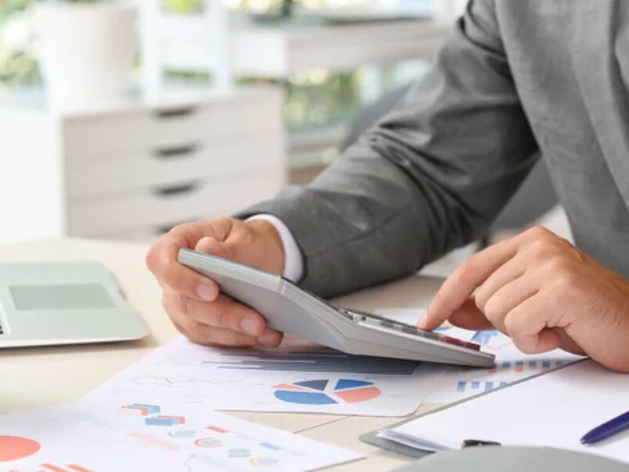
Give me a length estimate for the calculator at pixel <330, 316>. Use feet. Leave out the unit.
0.7

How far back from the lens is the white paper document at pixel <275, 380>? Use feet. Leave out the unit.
4.1

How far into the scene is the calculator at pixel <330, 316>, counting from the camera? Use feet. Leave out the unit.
4.0

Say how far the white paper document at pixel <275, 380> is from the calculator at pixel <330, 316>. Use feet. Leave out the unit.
0.2

